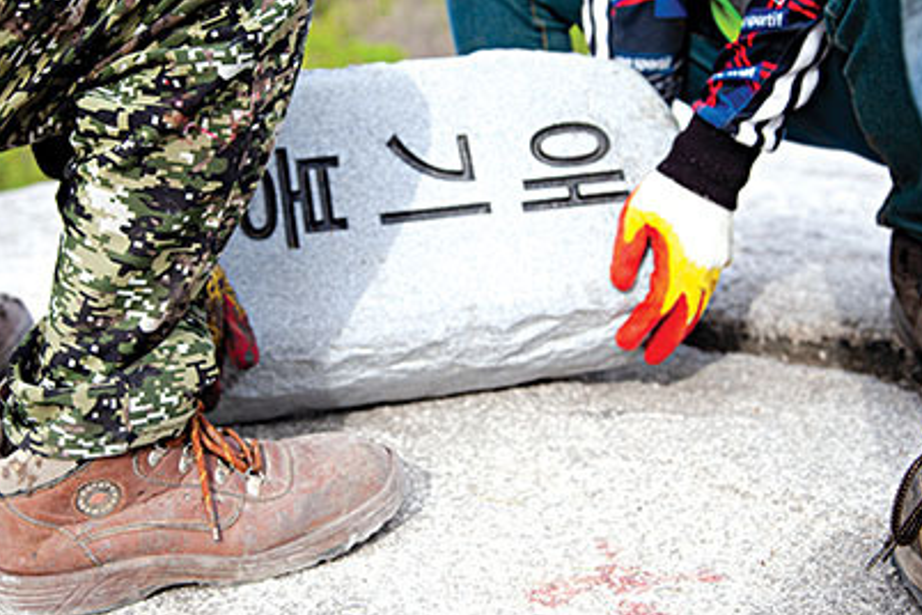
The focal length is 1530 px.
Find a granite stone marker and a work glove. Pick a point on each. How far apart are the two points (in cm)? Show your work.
Granite stone marker: at (441, 230), depth ≈ 131.9 cm
Work glove: at (675, 267), depth ≈ 125.9 cm
Difference in the image plane ≈ 19.5 cm
Depth difference = 131.9 - 125.9 = 6.0 cm
Distance = √(difference in the image plane² + depth difference²) = √(19.5² + 6.0²) = 20.4 cm
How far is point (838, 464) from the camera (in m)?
1.19
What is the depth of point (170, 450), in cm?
106.8
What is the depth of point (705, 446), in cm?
121.9
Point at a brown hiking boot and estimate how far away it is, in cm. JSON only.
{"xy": [175, 515], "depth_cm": 106.2}
